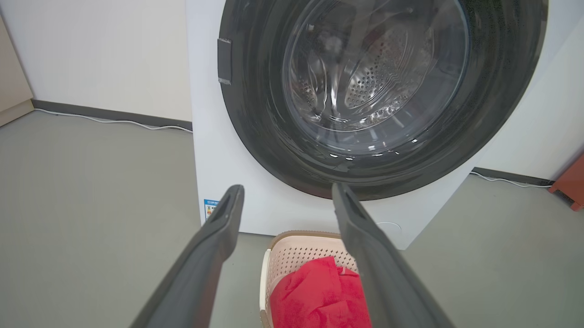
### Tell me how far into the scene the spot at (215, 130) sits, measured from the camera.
Looks like 44.2 centimetres.

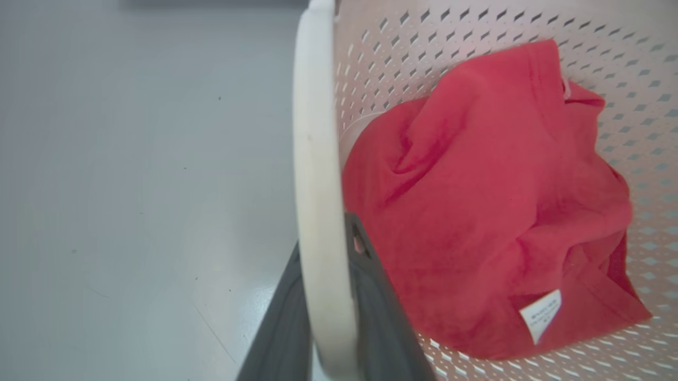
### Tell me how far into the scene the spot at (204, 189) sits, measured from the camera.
Looks like 22.6 centimetres.

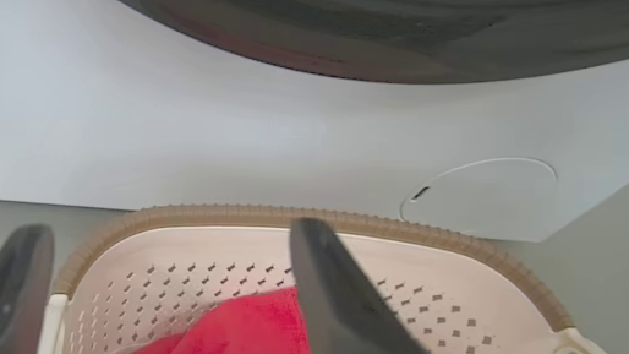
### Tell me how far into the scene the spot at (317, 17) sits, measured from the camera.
Looks like 29.4 centimetres.

